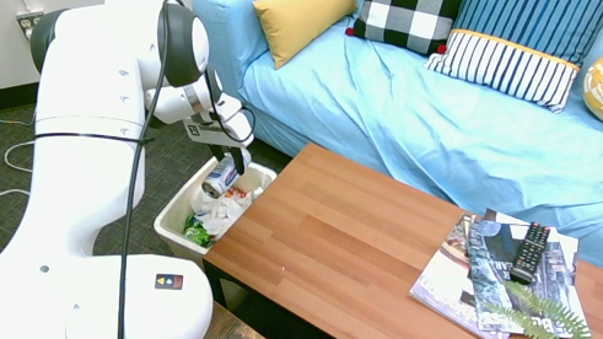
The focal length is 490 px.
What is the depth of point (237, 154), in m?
1.202
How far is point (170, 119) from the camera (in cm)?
100.6
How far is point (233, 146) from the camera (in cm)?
118.0
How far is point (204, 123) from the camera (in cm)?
114.1
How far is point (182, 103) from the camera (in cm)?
99.1
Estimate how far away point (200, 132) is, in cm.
119.7
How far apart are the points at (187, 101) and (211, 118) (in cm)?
11.9
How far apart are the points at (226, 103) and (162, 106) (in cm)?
16.9
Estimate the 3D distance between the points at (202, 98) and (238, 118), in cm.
13.2
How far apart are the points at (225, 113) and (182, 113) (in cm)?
11.1
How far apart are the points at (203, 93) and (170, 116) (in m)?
0.082
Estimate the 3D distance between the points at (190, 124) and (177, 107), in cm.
21.6
